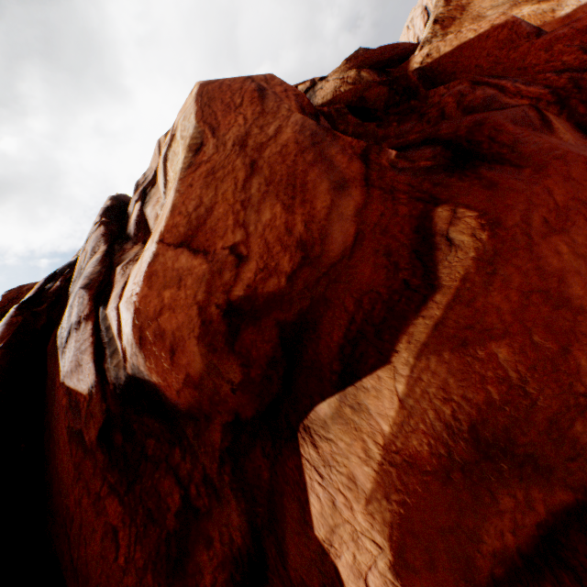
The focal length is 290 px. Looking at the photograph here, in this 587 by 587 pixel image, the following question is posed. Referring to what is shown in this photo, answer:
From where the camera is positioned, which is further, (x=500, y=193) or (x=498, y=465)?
(x=500, y=193)

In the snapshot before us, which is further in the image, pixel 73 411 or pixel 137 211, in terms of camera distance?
pixel 137 211

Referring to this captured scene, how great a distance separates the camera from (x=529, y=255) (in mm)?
1934

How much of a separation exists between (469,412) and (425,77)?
258 inches

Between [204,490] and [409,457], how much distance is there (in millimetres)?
2335

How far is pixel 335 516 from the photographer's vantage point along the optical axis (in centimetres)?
209

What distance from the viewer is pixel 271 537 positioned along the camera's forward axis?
273cm

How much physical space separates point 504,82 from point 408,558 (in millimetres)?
5495

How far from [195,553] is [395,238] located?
12.3 ft

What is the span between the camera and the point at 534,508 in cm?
165

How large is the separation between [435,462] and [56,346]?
5407mm

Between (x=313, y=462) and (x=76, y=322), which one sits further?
(x=76, y=322)

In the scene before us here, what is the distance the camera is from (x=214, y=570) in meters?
2.94

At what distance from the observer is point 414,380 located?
2066mm

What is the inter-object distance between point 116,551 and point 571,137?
652 centimetres

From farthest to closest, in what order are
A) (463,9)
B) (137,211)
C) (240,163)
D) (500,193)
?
(463,9)
(137,211)
(240,163)
(500,193)

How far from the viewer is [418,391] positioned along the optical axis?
6.66 ft

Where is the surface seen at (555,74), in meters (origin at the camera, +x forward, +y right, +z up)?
(3.87, 3.45, 2.88)

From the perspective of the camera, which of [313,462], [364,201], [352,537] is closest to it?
[352,537]

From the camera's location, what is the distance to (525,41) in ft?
16.4

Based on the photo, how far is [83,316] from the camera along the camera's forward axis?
13.3 ft

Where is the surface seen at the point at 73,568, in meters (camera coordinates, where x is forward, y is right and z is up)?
(3.63, -2.72, -3.40)

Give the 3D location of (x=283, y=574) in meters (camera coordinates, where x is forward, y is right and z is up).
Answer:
(2.57, -0.08, -2.46)
